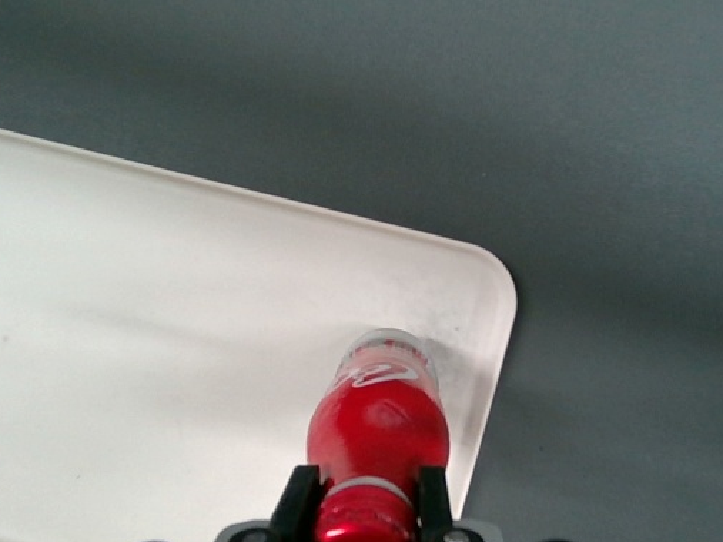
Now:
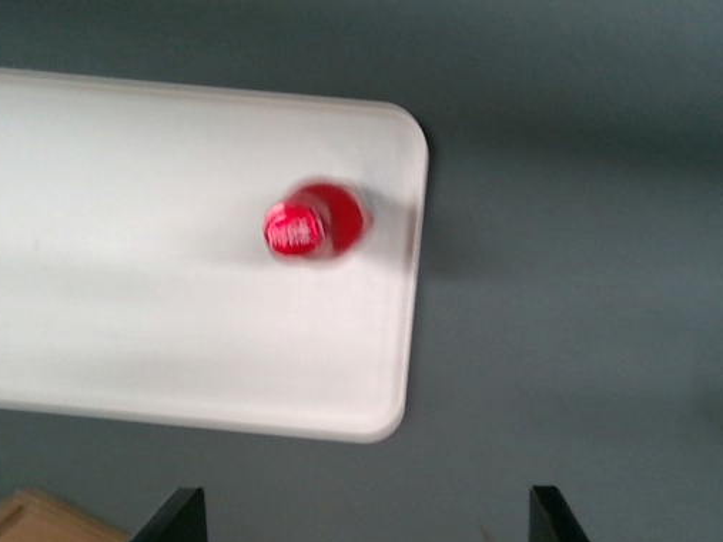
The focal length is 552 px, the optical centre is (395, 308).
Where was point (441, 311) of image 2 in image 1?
[497, 510]
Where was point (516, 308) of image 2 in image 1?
[596, 523]
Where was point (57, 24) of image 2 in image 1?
[91, 87]
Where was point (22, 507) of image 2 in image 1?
out of view
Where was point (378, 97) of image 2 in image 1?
[464, 233]
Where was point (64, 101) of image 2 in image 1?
[79, 175]
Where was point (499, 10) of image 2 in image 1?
[632, 153]
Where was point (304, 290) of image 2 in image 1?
hidden
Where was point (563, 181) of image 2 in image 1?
[682, 373]
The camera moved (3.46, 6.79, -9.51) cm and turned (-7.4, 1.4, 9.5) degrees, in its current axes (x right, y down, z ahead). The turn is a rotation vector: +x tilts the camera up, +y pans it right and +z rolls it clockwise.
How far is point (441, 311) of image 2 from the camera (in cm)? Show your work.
Match in image 1: (497, 510)
Lens distortion: small
Without the rotation = (497, 510) rotated by (7.4, -1.4, -9.5) degrees = (505, 415)
Parallax in y = 415 - 311 = 104 px
Pixels from centre = 415 - 308 = 107 px
Depth = (focal length * move down - pixels from centre * move ahead) / parallax = (552 * 6.79 - 107 * (-9.51)) / 104 = (3748.08 - (-1017.57)) / 104 = 4765.65 / 104 = 45.8 cm
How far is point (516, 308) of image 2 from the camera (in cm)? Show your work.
Match in image 1: (596, 523)
Lens distortion: small
Without the rotation = (596, 523) rotated by (7.4, -1.4, -9.5) degrees = (599, 410)
Parallax in y = 410 - 308 = 102 px
Pixels from centre = 410 - 308 = 102 px
Depth = (focal length * move down - pixels from centre * move ahead) / parallax = (552 * 6.79 - 102 * (-9.51)) / 102 = (3748.08 - (-970.02)) / 102 = 4718.1 / 102 = 46.3 cm
